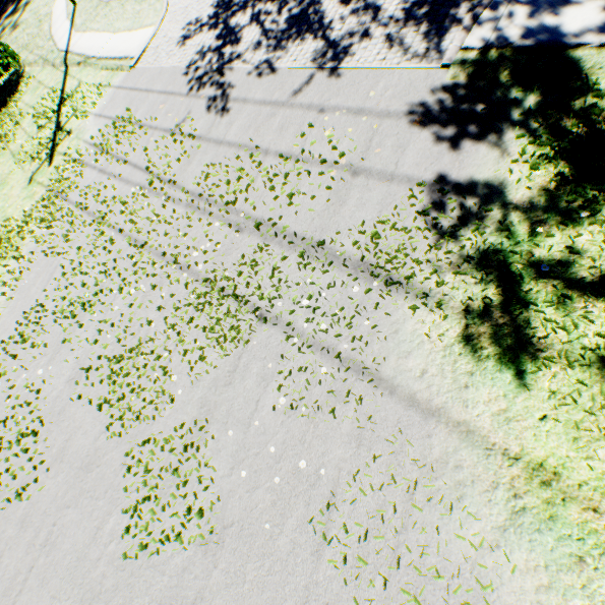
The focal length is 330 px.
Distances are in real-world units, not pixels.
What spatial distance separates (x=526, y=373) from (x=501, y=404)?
40cm

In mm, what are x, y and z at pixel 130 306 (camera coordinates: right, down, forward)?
(-3182, 79, 6124)

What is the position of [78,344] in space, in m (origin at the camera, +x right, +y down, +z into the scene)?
(-4.31, 0.81, 6.38)

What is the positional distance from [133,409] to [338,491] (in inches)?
137

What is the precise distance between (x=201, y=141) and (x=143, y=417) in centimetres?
578

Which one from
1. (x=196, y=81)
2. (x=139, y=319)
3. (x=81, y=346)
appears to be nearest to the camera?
(x=139, y=319)

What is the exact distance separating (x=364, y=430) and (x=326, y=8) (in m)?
8.56

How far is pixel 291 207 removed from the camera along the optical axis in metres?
5.42

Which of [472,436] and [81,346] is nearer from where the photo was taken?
[472,436]

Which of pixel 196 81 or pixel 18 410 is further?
pixel 196 81

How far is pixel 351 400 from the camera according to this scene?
152 inches

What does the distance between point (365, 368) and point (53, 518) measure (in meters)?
5.32

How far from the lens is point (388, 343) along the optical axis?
3.92m

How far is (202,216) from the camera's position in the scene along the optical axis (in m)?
6.30

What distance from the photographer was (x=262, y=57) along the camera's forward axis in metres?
7.53

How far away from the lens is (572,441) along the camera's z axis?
2.90 metres

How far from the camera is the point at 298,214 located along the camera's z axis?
5.31m

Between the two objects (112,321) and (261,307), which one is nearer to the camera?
(261,307)

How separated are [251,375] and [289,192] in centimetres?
311

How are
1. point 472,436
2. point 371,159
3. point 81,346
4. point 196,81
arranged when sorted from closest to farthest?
point 472,436
point 371,159
point 81,346
point 196,81

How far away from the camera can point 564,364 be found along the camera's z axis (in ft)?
10.1

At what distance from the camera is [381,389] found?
12.3 ft

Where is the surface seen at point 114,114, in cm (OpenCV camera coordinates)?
(-552, -553, 975)
